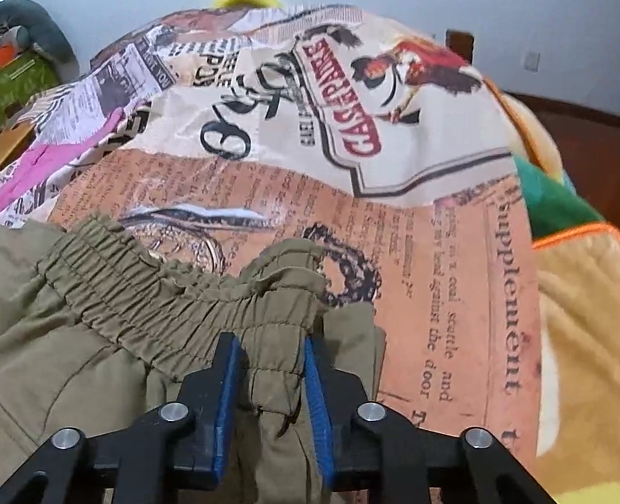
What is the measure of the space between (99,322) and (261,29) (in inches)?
22.69

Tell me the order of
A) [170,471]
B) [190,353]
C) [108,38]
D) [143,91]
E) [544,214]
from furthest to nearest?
1. [108,38]
2. [143,91]
3. [544,214]
4. [190,353]
5. [170,471]

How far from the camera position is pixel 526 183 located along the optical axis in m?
0.243

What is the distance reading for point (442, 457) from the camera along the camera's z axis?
66 millimetres

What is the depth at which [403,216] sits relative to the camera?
265 millimetres

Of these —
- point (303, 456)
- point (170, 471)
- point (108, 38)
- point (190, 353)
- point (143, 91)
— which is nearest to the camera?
point (170, 471)

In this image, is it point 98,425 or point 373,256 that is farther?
point 373,256

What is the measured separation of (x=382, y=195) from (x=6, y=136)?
91.9 cm

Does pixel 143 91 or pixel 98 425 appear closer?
pixel 98 425

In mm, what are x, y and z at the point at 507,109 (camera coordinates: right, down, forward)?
(204, -143, 298)

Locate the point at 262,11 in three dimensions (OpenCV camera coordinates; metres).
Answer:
(-0.078, -0.469, 0.569)

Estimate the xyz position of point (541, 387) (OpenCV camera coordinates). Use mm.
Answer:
(130, 72, 154)

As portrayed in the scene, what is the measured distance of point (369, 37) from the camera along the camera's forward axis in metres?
0.402

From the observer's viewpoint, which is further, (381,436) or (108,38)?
(108,38)

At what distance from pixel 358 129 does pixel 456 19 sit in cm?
131.3

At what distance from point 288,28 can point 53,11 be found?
4.786 feet

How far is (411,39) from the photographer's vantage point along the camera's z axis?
1.266ft

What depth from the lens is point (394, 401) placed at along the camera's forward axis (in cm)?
16.1

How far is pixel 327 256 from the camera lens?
0.741ft

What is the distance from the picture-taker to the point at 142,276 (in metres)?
0.160

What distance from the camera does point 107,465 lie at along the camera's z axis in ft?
0.181

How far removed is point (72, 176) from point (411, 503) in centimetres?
38.7

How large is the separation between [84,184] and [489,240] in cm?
35.5
